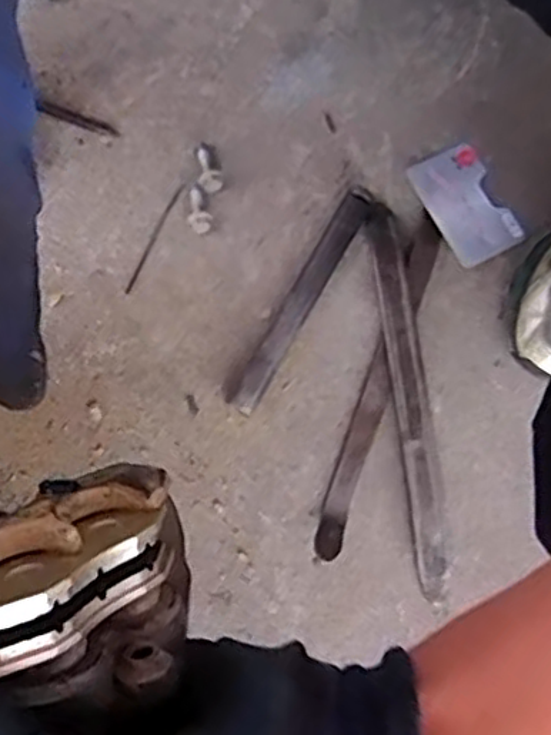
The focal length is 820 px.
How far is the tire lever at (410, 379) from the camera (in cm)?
59.0
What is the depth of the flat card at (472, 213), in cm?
63.2
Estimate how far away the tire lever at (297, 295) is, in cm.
61.3
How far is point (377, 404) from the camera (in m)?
0.59
